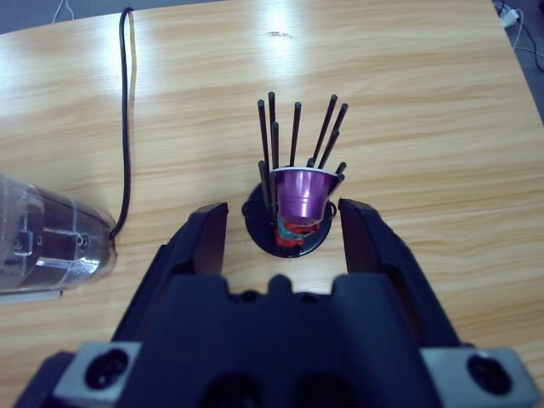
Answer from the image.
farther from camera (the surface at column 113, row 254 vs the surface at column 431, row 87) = surface at column 431, row 87
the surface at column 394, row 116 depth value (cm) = 36
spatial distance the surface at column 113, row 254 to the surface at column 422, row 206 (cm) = 39
